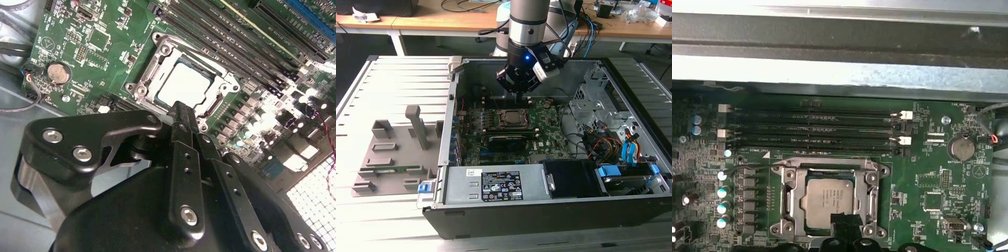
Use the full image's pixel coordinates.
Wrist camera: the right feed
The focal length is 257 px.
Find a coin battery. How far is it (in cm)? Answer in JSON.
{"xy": [960, 147], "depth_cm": 22.3}
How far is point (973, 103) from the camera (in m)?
0.224
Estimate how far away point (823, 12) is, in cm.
24.8
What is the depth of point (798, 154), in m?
0.228
